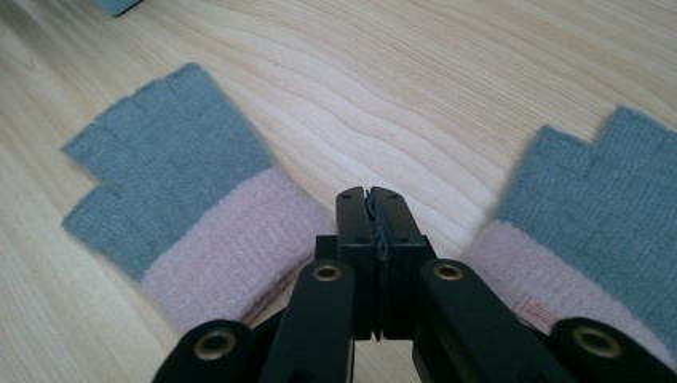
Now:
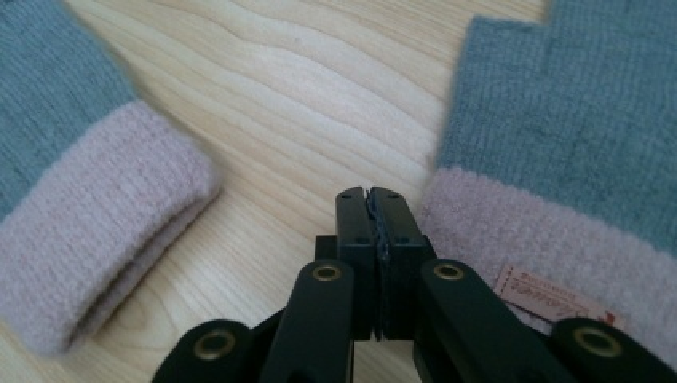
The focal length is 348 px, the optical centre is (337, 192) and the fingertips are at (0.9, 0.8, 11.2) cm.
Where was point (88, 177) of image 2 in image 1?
[241, 223]
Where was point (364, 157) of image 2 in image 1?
[441, 233]
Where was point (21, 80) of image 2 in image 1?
[183, 138]
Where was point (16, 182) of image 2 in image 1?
[180, 217]
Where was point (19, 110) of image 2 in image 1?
[183, 162]
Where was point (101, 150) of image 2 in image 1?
[251, 203]
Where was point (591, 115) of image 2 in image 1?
[611, 216]
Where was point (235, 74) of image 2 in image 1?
[343, 154]
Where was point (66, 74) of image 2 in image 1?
[217, 138]
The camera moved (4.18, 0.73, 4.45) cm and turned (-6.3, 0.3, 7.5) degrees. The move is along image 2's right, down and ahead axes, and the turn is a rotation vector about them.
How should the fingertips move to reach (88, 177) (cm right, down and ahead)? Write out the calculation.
Same point in image 1: (241, 223)
Lens distortion: small
Without the rotation = (241, 223) rotated by (6.3, -0.3, -7.5) degrees = (242, 197)
Parallax in x = 242 - 88 = 154 px
Pixels from centre = 242 - 337 = -95 px
Depth = (focal length · move right - pixels from centre · move ahead) / parallax = (348 · 4.18 - (-95) · 4.45) / 154 = (1454.64 - (-422.75)) / 154 = 1877.39 / 154 = 12.2 cm
Right of the camera = (x - centre x) · depth / focal length = (88 - 337) · 12.2 / 348 = -8.7 cm
Down from the camera = (y - centre y) · depth / focal length = (177 - 192) · 12.2 / 348 = -0.5 cm
Offset = (right, down, depth) - fingertips = (-8.7, -0.5, 12.2) - (0.9, 0.8, 11.2) = (-9.6, -1.3, 1.0) cm
Between the fingers? no
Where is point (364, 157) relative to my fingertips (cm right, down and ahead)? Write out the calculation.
Same point in image 1: (441, 233)
Lens distortion: small
Without the rotation = (441, 233) rotated by (6.3, -0.3, -7.5) degrees = (440, 181)
Parallax in x = 440 - 364 = 76 px
Pixels from centre = 440 - 337 = 103 px
Depth = (focal length · move right - pixels from centre · move ahead) / parallax = (348 · 4.18 - 103 · 4.45) / 76 = (1454.64 - 458.35) / 76 = 996.29 / 76 = 13.1 cm
Right of the camera = (x - centre x) · depth / focal length = (364 - 337) · 13.1 / 348 = 1.0 cm
Down from the camera = (y - centre y) · depth / focal length = (157 - 192) · 13.1 / 348 = -1.3 cm
Offset = (right, down, depth) - fingertips = (1.0, -1.3, 13.1) - (0.9, 0.8, 11.2) = (0.1, -2.1, 1.9) cm
Between the fingers? no
